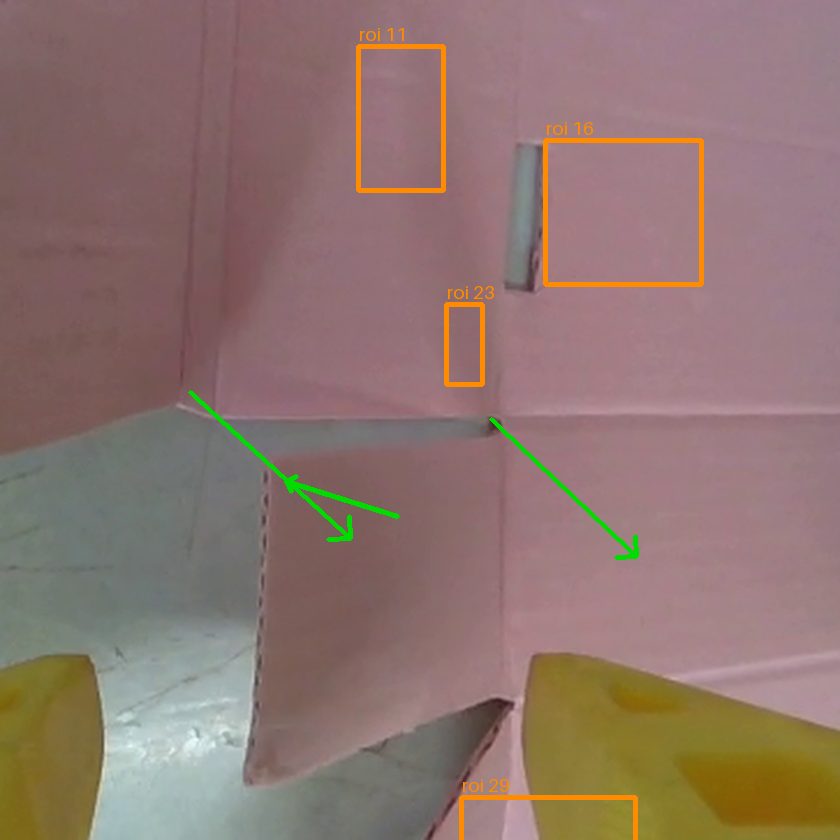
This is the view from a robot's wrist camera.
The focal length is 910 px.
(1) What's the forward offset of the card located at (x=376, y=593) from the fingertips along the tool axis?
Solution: About 0.9 inches, forward only.
